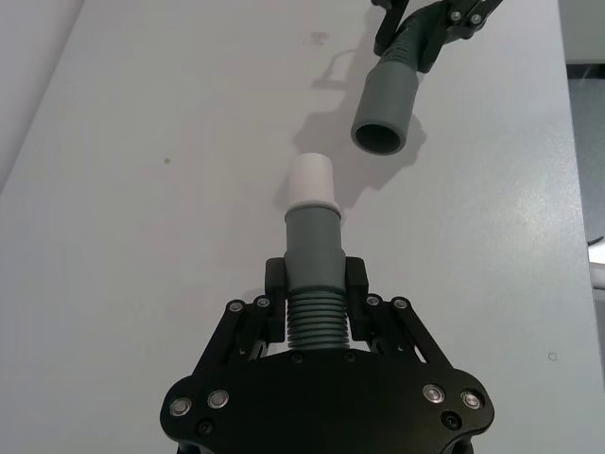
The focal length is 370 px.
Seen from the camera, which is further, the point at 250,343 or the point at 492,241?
the point at 492,241

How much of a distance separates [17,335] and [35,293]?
1.12 inches

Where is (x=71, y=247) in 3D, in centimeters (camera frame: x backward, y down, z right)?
(-27.1, 1.4, -16.9)

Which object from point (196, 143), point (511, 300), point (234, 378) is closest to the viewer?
point (234, 378)

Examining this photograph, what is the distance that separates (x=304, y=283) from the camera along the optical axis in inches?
5.79

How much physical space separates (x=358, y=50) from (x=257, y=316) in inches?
12.32

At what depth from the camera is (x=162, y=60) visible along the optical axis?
0.365 m

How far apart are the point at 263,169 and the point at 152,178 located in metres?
0.089

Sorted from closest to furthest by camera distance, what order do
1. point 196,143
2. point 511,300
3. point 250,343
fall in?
point 250,343 < point 511,300 < point 196,143

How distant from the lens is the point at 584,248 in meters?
0.258

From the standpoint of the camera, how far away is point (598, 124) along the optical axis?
3.720ft

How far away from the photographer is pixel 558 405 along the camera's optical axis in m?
0.214

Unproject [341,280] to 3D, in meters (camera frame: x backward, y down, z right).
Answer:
(-0.150, 0.021, 0.016)

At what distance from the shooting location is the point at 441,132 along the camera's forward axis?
31.0cm

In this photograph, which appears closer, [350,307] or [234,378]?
[234,378]

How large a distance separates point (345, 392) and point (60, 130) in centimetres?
34.7

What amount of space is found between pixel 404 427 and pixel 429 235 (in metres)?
0.199

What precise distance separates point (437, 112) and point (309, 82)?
11.7 cm

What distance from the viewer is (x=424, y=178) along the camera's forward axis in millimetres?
289

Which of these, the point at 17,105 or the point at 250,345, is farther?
the point at 17,105

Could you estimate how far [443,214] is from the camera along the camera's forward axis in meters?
0.275

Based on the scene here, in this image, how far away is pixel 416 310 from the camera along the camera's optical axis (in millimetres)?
242

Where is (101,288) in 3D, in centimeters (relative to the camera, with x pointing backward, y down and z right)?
(-25.6, 4.1, -13.8)
